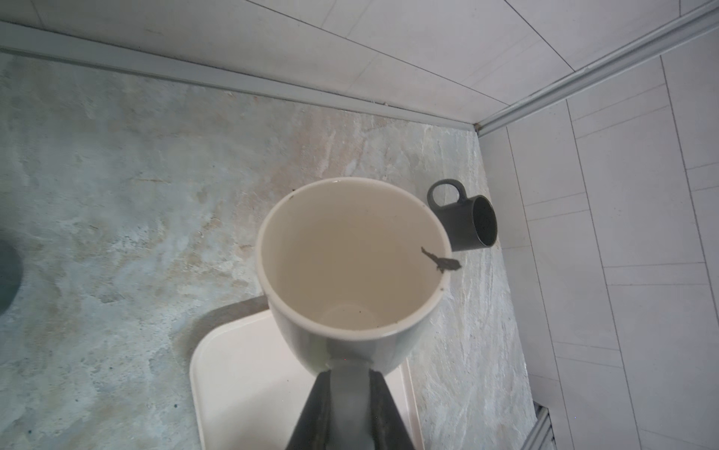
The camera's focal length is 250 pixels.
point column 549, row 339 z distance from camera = 25.7 inches
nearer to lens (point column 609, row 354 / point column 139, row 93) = point column 139, row 93
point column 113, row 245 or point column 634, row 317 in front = point column 113, row 245
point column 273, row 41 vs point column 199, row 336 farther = point column 273, row 41
